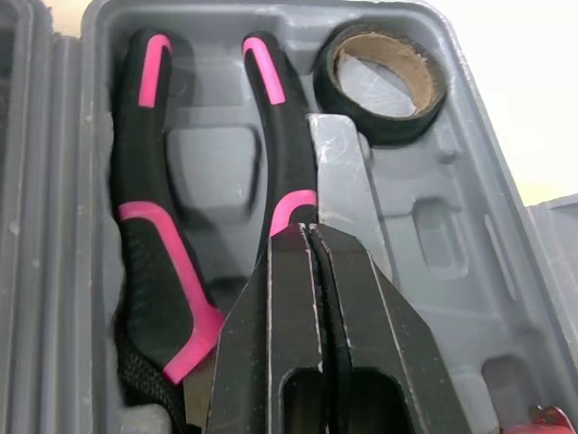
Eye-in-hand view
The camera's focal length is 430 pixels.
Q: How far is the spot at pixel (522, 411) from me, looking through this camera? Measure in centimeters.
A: 10.5 cm
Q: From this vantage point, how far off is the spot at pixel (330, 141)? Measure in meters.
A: 0.114 m
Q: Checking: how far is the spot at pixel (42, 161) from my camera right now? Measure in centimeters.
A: 9.0 cm
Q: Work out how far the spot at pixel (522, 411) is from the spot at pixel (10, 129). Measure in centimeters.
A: 13.6 cm
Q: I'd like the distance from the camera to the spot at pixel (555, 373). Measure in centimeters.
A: 10.6 cm
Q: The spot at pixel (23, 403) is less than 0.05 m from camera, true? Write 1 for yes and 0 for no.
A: 0
